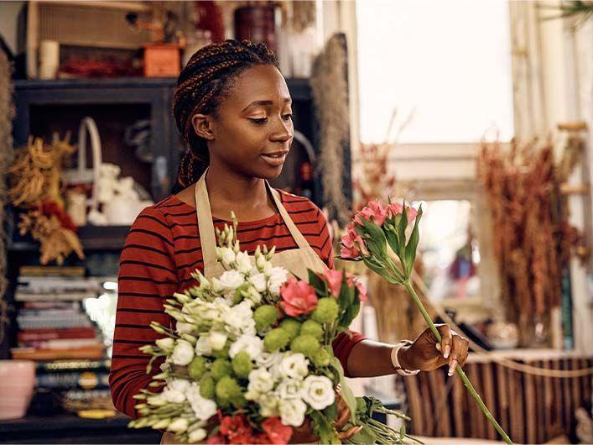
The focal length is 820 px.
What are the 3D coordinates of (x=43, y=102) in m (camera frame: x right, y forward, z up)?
(-0.97, 3.14, 0.46)

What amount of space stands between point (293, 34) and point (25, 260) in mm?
1402

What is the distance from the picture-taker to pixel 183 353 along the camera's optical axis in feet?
3.68

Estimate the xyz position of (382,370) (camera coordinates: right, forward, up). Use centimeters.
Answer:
(15, 142, -26)

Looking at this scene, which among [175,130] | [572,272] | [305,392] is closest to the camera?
[305,392]

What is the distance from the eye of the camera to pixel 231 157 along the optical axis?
1.48 meters

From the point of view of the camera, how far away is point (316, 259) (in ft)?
5.03

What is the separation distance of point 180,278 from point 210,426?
385 mm

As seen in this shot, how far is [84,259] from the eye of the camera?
3.30 m

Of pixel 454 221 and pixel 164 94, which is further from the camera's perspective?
pixel 454 221

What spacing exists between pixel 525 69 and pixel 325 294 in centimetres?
340

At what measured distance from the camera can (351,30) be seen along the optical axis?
158 inches

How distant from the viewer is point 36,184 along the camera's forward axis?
3012mm

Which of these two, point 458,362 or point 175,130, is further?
point 175,130

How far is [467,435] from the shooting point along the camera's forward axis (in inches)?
148

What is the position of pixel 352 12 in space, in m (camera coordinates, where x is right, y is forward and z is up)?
(0.28, 4.03, 1.03)

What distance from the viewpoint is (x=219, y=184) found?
154 centimetres

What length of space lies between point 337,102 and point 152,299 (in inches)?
69.8

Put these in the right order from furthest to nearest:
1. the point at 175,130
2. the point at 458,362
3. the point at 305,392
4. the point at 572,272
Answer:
the point at 572,272
the point at 175,130
the point at 458,362
the point at 305,392

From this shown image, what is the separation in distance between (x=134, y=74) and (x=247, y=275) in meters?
2.25

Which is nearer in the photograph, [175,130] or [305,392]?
[305,392]

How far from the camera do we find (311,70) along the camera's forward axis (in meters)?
3.24

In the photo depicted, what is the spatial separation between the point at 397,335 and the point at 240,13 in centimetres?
161
